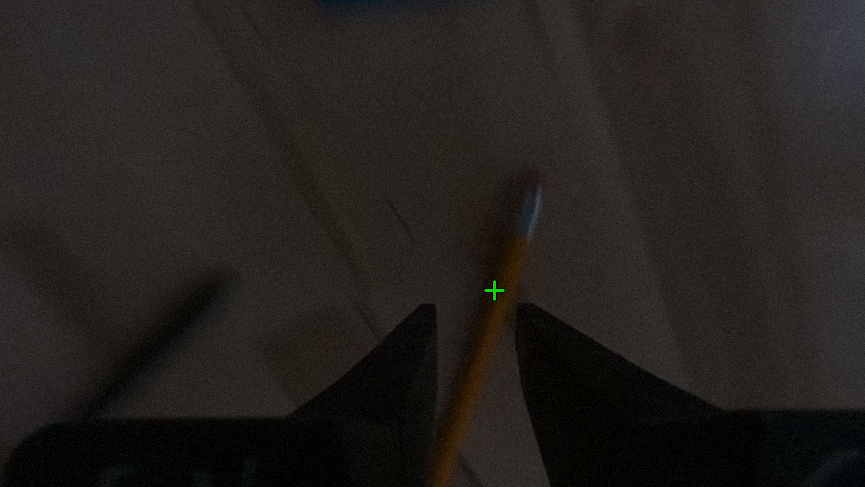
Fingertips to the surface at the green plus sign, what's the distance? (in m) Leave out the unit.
0.037

